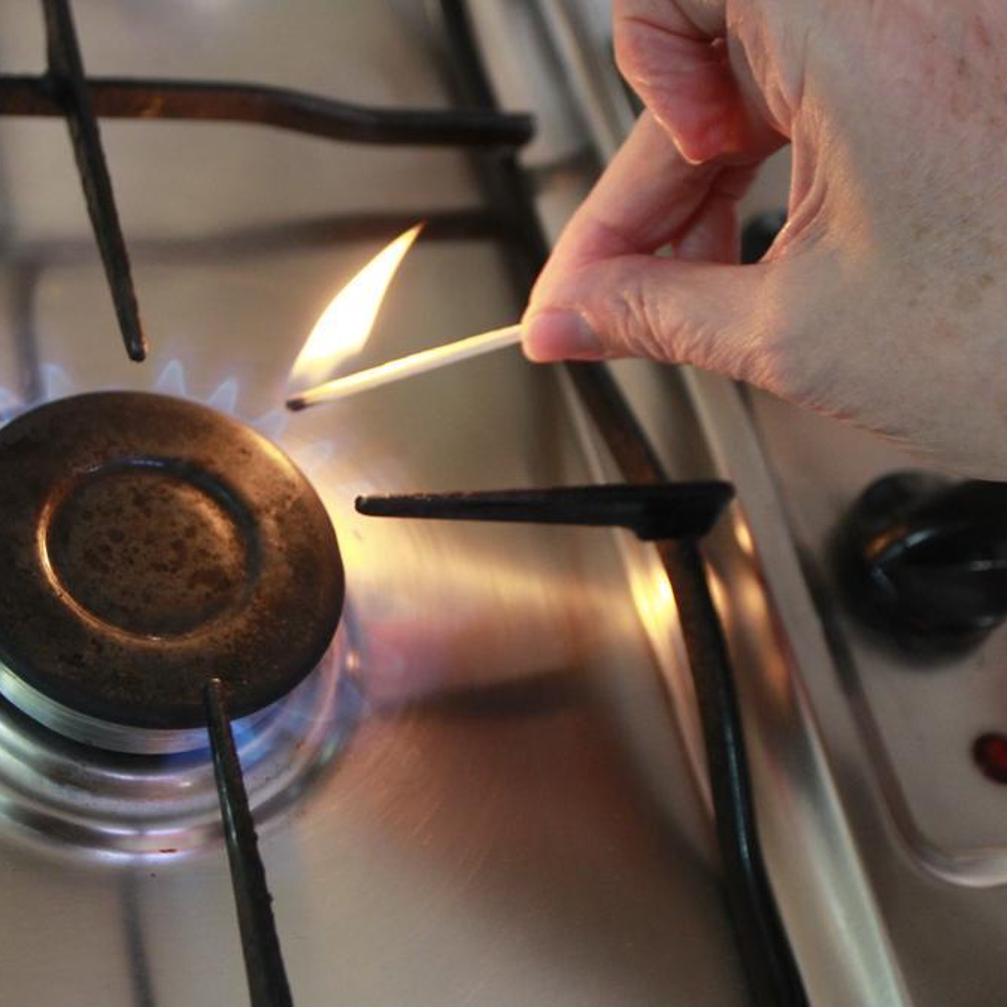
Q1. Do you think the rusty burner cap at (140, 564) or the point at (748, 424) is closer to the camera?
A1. the rusty burner cap at (140, 564)

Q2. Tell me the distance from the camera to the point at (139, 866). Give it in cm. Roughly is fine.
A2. 36 cm

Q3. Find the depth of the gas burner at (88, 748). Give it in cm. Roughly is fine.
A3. 36 cm

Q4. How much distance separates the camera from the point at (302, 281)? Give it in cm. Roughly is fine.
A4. 43 cm

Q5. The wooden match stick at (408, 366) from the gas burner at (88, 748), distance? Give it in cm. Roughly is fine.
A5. 10 cm

